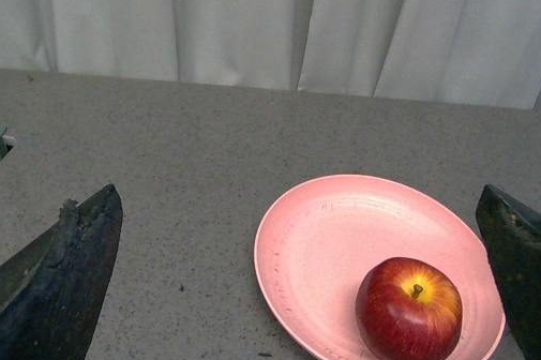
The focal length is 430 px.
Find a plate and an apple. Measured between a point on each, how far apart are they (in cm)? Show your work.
Plate: pixel (333, 226), depth ≈ 45.7 cm
Apple: pixel (409, 308), depth ≈ 30.3 cm
Gap across the image ≈ 3.3 cm
Depth gap = 45.7 - 30.3 = 15.4 cm
Total distance = sqrt(gap across the image^2 + depth gap^2) = sqrt(3.3^2 + 15.4^2) = 15.7 cm
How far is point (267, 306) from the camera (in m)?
0.38
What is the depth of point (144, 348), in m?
0.34
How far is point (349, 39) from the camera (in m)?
0.65
